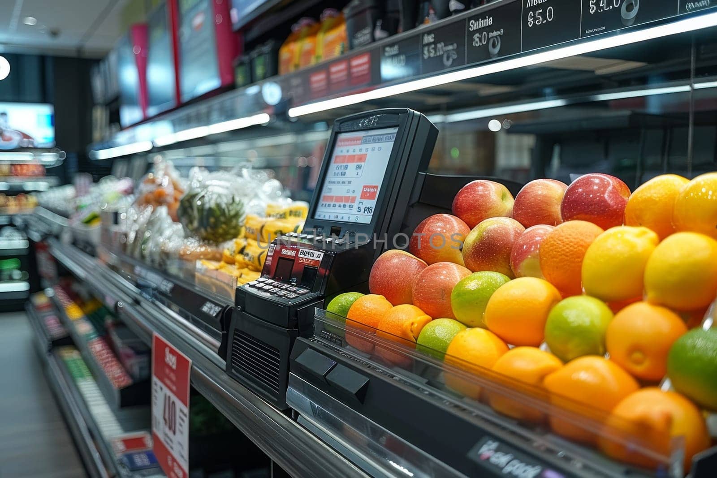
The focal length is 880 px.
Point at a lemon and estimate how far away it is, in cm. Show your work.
Location: (618, 263)
Opposite edges: (593, 296), (644, 227)
Span in the image = sqrt((644 - 593)^2 + (296 - 227)^2) = 86 px
Physical span: about 7.8 cm
Distance from the camera = focal length * physical span / span in the image = 880 * 7.8 / 86 = 79.8 cm
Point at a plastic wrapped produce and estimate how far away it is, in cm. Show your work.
Location: (215, 205)
Opposite edges: (190, 231), (242, 178)
Span in the image = sqrt((242 - 190)^2 + (231 - 178)^2) = 74 px
Physical span: about 15.0 cm
Distance from the camera = focal length * physical span / span in the image = 880 * 15.0 / 74 = 178.4 cm
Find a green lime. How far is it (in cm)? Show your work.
Location: (577, 327)
Opposite edges: (550, 351), (604, 302)
Span in the image = sqrt((604 - 550)^2 + (351 - 302)^2) = 73 px
Physical span: about 6.4 cm
Distance from the camera = focal length * physical span / span in the image = 880 * 6.4 / 73 = 77.2 cm
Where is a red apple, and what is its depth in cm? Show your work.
Location: (596, 200)
Opposite edges: (562, 201), (627, 199)
Span in the image = sqrt((627 - 562)^2 + (201 - 199)^2) = 65 px
Physical span: about 6.8 cm
Distance from the camera = focal length * physical span / span in the image = 880 * 6.8 / 65 = 92.1 cm
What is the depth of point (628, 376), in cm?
73.8
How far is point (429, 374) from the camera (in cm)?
83.3
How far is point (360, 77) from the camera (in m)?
1.627
